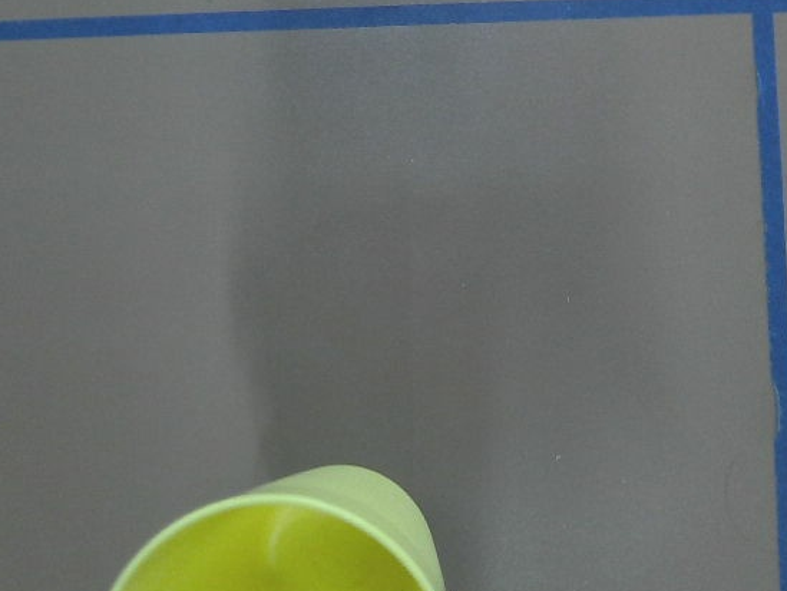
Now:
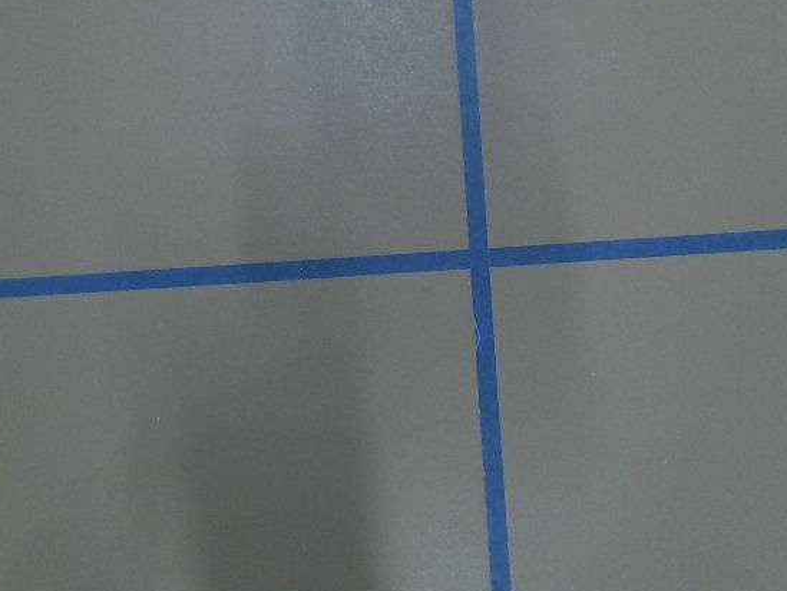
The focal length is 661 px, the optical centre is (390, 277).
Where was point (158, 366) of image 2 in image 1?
[412, 107]
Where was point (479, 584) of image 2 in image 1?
[755, 343]
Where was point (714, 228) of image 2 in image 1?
out of view
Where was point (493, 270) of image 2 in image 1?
[777, 16]
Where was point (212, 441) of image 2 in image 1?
[470, 186]
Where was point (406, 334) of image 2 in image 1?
[681, 80]
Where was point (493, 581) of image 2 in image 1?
[771, 340]
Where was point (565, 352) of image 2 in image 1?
out of view
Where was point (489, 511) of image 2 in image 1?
[768, 267]
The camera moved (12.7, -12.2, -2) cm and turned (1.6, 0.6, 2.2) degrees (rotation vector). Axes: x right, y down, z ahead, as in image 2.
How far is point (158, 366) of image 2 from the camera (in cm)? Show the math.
Same point in image 1: (412, 107)
Lens distortion: small
Corrected for the turn = (412, 107) rotated by (-1.6, -0.6, -2.2) degrees = (399, 126)
Disparity in x = 399 − 158 = 241 px
Pixels from centre = 399 − 390 = 9 px
Depth = (focal length × move right − pixels from centre × move ahead) / disparity = (661 × 12.7 − 9 × (-2)) / 241 = (8394.7 − (-18)) / 241 = 8412.7 / 241 = 34.9 cm
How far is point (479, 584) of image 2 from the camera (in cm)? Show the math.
Same point in image 1: (755, 343)
Lens distortion: small
Corrected for the turn = (755, 343) rotated by (-1.6, -0.6, -2.2) degrees = (750, 347)
Disparity in x = 750 − 479 = 271 px
Pixels from centre = 750 − 390 = 360 px
Depth = (focal length × move right − pixels from centre × move ahead) / disparity = (661 × 12.7 − 360 × (-2)) / 271 = (8394.7 − (-720)) / 271 = 9114.7 / 271 = 33.6 cm
